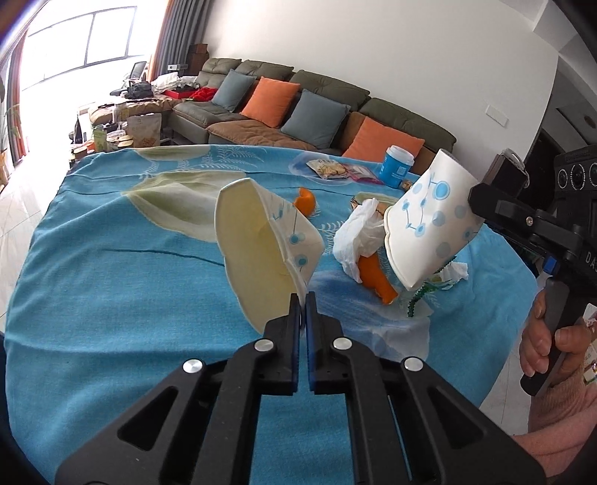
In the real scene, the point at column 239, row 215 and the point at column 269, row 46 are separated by 269 cm, point to point.
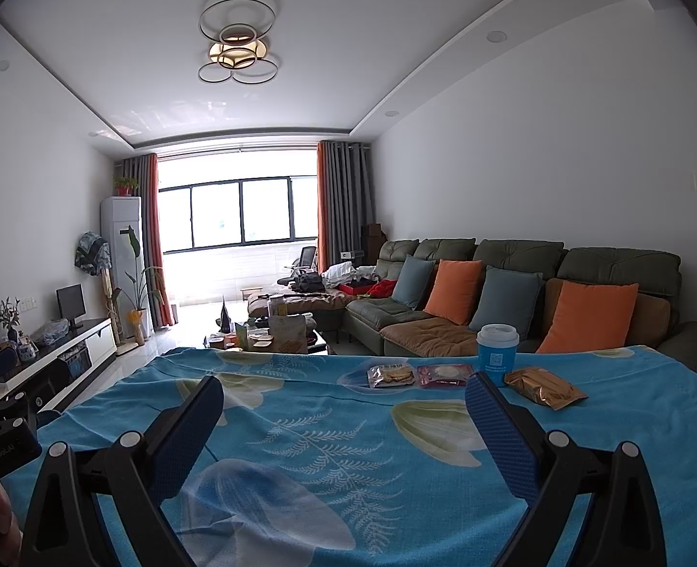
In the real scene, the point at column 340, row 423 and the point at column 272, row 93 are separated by 304 cm, point to point.
